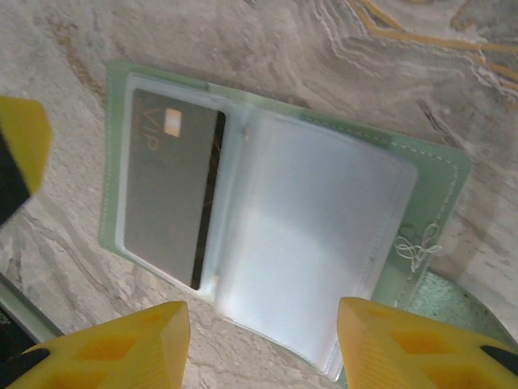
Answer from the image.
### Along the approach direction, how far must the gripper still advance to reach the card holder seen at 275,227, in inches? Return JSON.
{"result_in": 1.9}

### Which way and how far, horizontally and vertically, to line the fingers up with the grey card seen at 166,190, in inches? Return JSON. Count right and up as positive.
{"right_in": -1.9, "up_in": 0.2}

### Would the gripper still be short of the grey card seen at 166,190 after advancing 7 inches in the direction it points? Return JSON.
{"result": false}

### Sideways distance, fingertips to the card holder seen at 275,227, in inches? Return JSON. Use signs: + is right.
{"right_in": 0.2}

